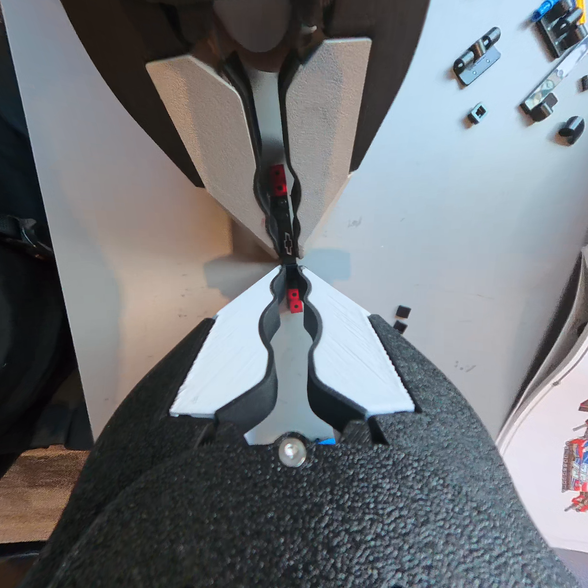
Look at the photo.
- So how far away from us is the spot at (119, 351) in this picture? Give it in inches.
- 6.5 inches
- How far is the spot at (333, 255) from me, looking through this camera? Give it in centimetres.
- 16.2 centimetres
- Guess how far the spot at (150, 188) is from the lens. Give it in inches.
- 5.7 inches
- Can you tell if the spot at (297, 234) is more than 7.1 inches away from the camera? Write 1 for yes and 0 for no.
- 0
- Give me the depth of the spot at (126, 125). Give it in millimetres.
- 136 millimetres
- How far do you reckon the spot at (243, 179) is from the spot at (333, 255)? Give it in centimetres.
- 8.0 centimetres
